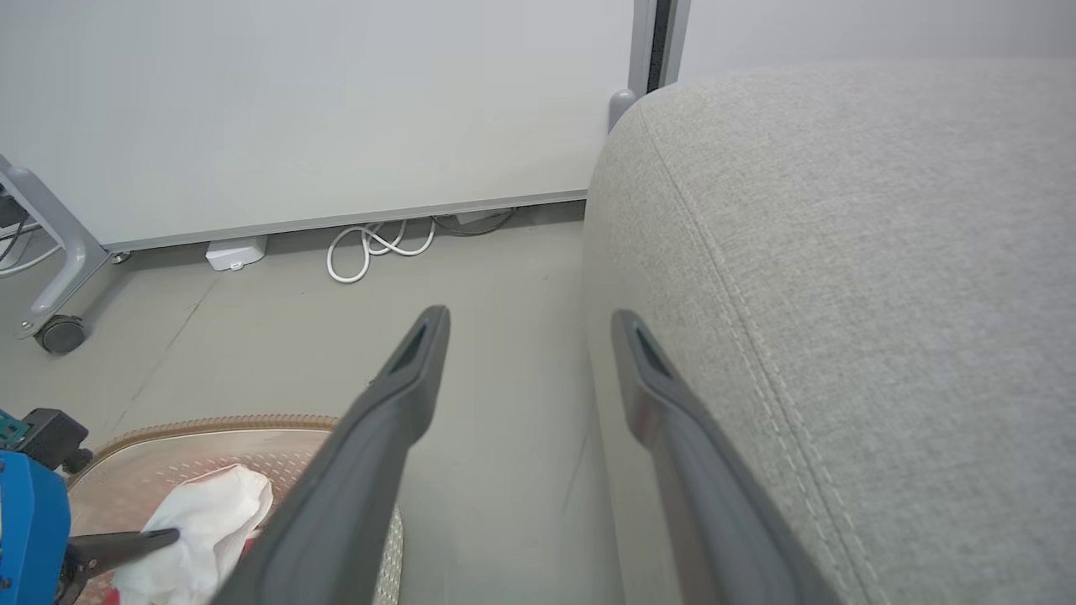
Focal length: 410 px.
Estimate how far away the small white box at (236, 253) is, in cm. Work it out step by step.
Physical size ≈ 9.9 cm
Endpoints: (206, 257), (264, 251)
Apparent size = √((264 - 206)² + (257 - 251)²) = 58 px
Depth = focal length × physical size / apparent size = 410 × 9.9 / 58 = 70.0 cm
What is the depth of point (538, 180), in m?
0.690
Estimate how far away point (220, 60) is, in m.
0.518
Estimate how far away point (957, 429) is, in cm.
11.3
